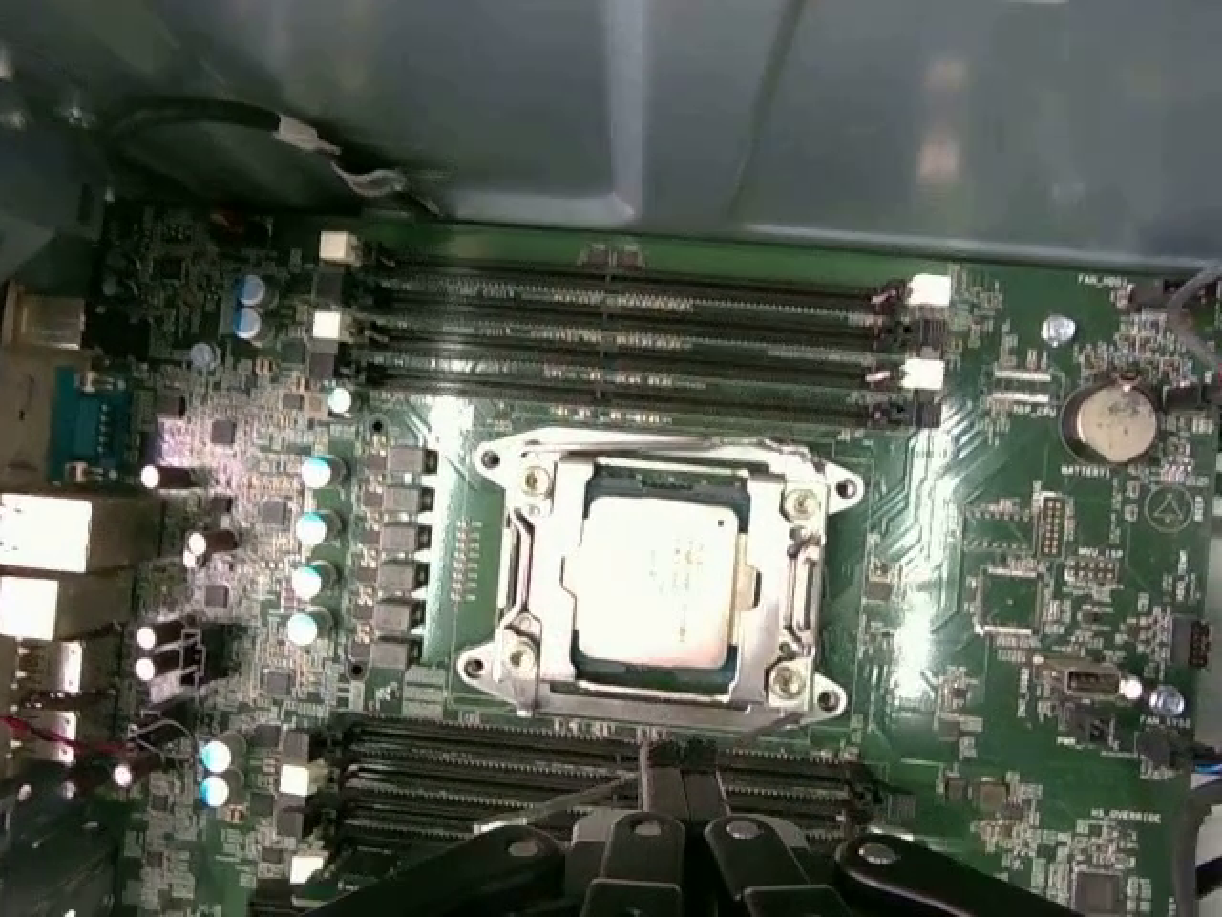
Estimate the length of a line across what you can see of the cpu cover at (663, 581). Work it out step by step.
Actual span ≈ 8.3 cm
Edges: (500, 569), (822, 593)
Span in pixels = √((822 - 500)² + (593 - 569)²) = 323 px
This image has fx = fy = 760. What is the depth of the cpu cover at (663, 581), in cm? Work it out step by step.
Depth = focal length · actual span / span in pixels = 760 · 8.3 / 323 = 19.5 cm
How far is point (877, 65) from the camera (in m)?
0.118
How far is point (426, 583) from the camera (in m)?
0.203
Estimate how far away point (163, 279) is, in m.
0.208
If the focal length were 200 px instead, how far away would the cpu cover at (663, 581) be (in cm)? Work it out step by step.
Depth = focal length · actual span / span in pixels = 200 · 8.3 / 323 = 5.1 cm
